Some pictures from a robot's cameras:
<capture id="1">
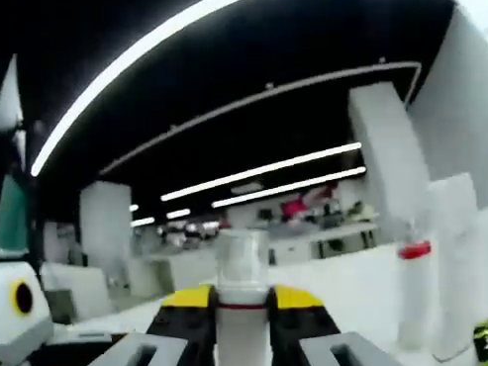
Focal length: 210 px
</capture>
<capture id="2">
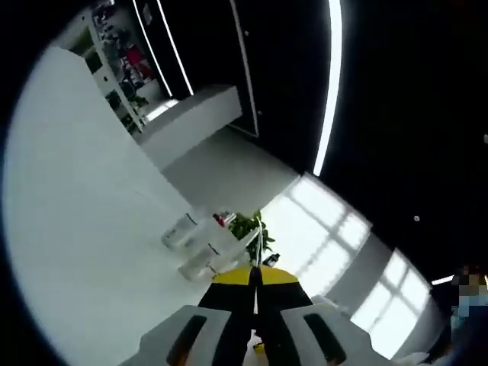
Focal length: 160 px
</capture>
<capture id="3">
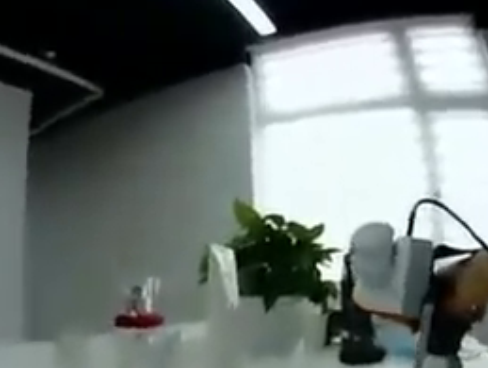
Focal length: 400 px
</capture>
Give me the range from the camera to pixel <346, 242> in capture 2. about 227.3 centimetres
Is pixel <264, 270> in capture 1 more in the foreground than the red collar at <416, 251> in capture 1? yes
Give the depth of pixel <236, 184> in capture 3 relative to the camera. about 266.0 centimetres
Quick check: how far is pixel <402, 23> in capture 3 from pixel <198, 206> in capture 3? about 197.9 centimetres
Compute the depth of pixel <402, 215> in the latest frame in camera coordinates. about 224.9 centimetres
